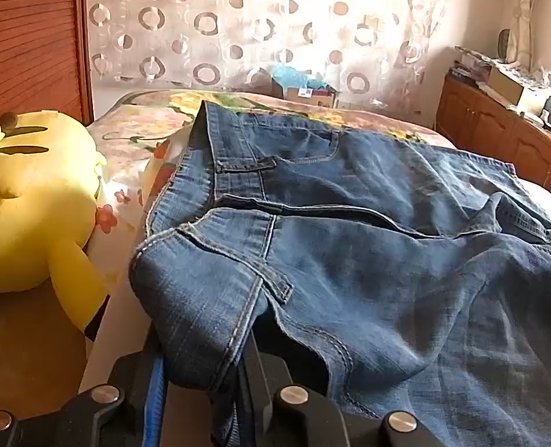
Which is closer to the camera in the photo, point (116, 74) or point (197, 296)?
point (197, 296)

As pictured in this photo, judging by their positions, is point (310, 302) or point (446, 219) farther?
point (446, 219)

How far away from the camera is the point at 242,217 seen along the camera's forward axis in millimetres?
219

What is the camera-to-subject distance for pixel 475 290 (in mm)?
209

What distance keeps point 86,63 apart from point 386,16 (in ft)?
5.68

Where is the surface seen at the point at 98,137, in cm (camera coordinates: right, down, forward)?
(-47.9, -24.6, 86.9)

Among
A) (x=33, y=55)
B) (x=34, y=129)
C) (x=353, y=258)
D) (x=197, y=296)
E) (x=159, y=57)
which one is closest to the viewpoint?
(x=197, y=296)

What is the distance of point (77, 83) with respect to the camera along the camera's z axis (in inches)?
39.05

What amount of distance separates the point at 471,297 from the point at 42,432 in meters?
0.24

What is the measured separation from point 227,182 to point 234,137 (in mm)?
96

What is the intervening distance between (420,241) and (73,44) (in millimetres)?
1170

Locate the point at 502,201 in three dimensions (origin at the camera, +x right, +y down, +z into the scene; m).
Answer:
(0.244, -0.025, 0.320)

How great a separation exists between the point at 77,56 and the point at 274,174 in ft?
3.39

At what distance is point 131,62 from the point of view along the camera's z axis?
6.095 ft

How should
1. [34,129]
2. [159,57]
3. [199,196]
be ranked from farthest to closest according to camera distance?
[159,57], [34,129], [199,196]

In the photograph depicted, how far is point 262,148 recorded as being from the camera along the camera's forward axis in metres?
0.39

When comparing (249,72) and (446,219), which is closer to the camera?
(446,219)

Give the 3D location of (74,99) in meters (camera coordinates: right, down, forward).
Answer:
(-0.652, -0.432, 0.998)

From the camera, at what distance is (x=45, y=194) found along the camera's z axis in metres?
0.39

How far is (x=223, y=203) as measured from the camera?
288 mm

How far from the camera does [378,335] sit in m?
0.17

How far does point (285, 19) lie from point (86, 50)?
49.92 inches

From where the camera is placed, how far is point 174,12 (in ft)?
5.66
